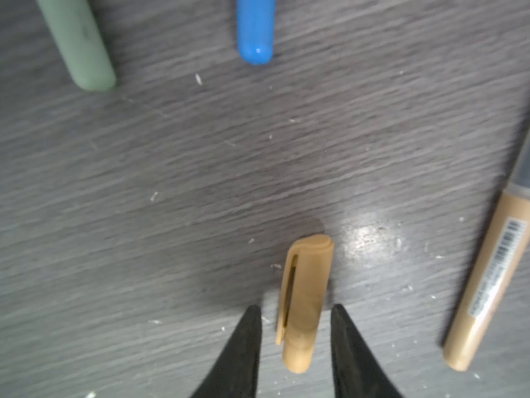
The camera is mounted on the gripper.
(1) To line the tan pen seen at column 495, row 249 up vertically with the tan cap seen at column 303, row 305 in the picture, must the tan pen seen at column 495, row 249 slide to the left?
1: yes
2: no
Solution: 1
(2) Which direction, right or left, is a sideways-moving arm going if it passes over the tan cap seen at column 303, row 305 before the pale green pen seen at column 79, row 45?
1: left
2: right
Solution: 1
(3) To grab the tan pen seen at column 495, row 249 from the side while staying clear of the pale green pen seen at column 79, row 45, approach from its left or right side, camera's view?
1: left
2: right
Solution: 2
